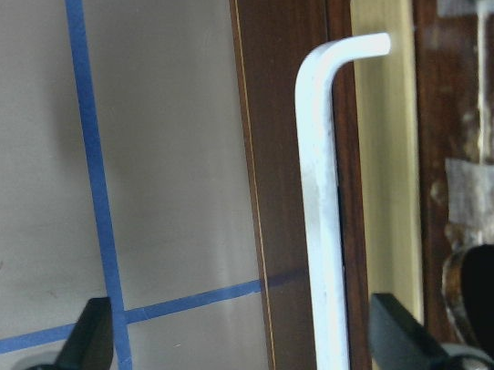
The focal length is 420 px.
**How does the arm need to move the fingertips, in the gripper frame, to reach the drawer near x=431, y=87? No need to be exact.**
Right 60 millimetres; up 81 millimetres; back 15 millimetres

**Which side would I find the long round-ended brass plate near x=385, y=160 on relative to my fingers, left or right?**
Right

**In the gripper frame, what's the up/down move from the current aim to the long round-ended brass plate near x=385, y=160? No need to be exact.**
Up 55 millimetres

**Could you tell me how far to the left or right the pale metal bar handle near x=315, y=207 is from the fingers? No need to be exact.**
Right 26 millimetres

